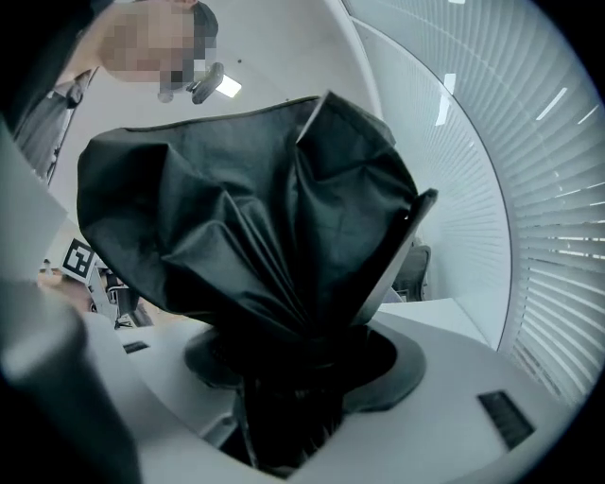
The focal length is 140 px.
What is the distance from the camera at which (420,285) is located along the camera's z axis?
0.92 metres

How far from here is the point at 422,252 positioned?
87.0 centimetres

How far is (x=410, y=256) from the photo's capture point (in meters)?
0.90
